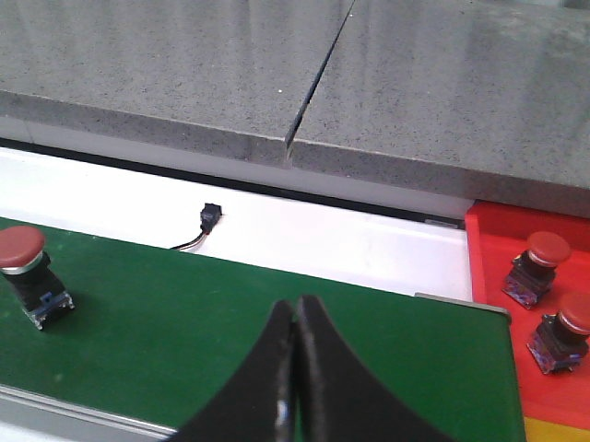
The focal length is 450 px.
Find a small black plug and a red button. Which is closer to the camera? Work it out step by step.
Small black plug: pixel (212, 212), depth ≈ 53.5 cm
Red button: pixel (21, 241), depth ≈ 31.2 cm
Compare the depths: 31.2 < 53.5
Answer: red button
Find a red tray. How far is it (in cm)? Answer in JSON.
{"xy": [499, 227], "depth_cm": 52.8}
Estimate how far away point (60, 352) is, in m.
0.332
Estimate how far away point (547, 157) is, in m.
0.502
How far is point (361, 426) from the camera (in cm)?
6.2
